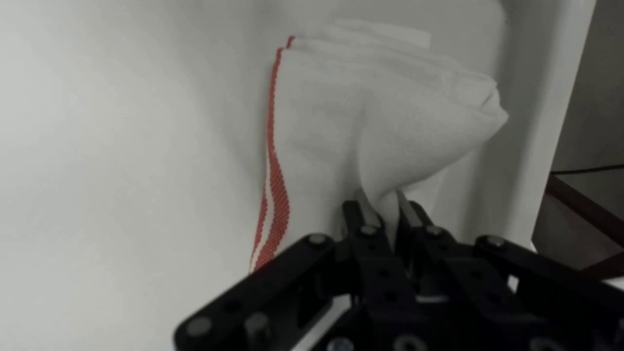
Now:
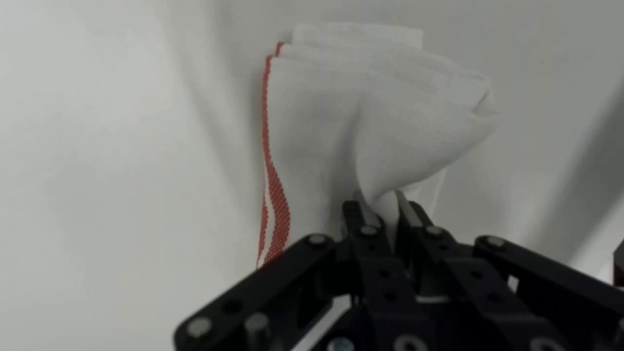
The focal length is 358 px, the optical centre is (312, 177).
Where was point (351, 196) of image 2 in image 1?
moved
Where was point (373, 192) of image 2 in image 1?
moved
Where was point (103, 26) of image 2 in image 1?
[48, 173]
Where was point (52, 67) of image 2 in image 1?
[18, 214]
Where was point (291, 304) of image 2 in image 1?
on the gripper
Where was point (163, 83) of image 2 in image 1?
[104, 206]
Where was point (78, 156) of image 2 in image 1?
[54, 281]
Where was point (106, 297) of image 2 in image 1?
out of view
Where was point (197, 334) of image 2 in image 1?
on the gripper
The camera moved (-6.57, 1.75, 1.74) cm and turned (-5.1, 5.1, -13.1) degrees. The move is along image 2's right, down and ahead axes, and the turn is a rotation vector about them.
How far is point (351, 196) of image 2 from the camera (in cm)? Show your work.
Same point in image 1: it moved, so can't triangulate
Depth ≈ 16.3 cm
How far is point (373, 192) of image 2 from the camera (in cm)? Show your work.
Same point in image 1: it moved, so can't triangulate
Depth ≈ 15.2 cm
